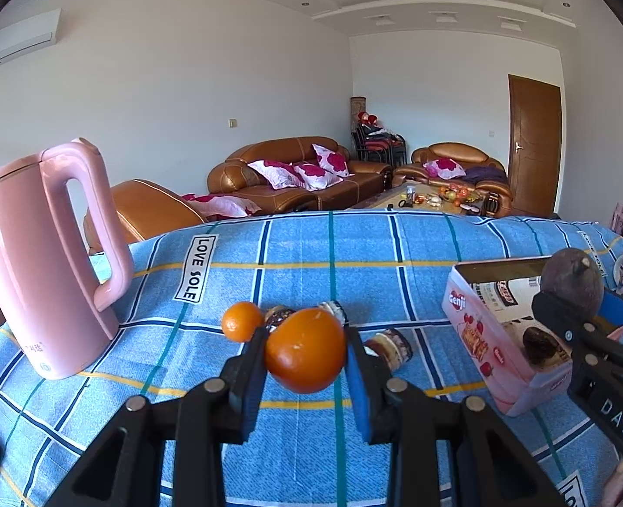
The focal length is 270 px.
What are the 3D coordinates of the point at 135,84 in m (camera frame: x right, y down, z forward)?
(-1.425, -1.422, 1.496)

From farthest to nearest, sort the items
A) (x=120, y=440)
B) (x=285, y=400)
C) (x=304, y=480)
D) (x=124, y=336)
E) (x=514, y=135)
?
(x=514, y=135), (x=124, y=336), (x=285, y=400), (x=304, y=480), (x=120, y=440)

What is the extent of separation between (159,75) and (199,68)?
0.427m

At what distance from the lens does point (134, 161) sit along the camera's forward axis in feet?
5.658

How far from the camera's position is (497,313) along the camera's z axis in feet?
0.761

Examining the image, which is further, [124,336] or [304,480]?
[124,336]

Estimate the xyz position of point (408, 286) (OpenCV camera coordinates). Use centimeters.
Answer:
(10.7, 3.6, 28.0)

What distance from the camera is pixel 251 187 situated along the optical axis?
2.227 m

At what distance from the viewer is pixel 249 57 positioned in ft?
7.584

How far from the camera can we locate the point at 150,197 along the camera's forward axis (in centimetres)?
94.1

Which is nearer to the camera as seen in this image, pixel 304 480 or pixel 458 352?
pixel 304 480

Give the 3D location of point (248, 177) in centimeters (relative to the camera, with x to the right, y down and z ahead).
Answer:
(-55.5, -67.5, 225.2)

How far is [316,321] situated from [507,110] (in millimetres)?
4577

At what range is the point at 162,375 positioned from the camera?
0.611 feet

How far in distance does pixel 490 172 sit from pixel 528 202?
3.950 ft

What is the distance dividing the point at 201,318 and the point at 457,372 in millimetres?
251

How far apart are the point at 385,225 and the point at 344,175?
2.787 meters

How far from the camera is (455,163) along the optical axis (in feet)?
9.831

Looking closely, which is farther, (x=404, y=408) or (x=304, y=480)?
(x=304, y=480)

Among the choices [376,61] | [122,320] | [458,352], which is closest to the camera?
[458,352]

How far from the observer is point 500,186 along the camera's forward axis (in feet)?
8.303

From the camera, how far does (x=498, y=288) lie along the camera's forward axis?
0.258m

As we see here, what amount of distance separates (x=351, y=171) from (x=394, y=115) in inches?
62.82
